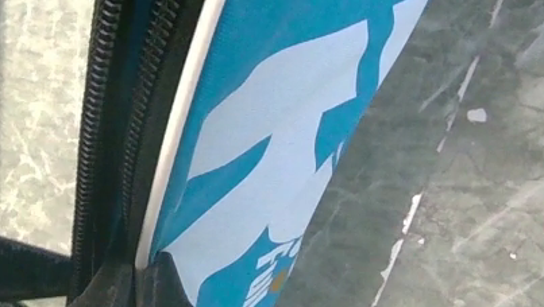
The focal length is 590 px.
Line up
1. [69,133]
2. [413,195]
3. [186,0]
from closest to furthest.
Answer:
[186,0], [413,195], [69,133]

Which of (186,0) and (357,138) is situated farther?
(357,138)

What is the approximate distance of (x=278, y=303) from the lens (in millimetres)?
323

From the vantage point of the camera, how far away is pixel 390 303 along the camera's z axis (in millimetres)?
293

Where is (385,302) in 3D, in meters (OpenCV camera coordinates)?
(0.053, 0.072, 0.294)

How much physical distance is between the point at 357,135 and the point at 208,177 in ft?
0.509

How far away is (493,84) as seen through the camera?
25.4 cm

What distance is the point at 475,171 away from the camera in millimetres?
264

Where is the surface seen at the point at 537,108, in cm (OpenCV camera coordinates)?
(10.0, -1.7, 24.9)

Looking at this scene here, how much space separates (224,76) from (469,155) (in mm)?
170

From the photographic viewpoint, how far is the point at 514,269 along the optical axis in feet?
0.865

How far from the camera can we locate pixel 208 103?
0.119 meters

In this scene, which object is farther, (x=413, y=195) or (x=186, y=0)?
(x=413, y=195)

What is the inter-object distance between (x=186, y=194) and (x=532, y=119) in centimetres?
16.9

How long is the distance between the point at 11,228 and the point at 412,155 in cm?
31.0

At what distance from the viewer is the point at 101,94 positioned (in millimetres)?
111

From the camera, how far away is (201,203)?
5.68 inches

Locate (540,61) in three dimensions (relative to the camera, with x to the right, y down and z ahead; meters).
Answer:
(0.100, -0.035, 0.245)

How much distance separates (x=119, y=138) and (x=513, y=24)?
18.3 cm

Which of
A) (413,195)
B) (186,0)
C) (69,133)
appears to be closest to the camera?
(186,0)

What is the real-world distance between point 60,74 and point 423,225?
239 mm

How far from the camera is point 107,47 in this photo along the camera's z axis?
0.107 metres

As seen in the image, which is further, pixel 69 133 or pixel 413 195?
pixel 69 133
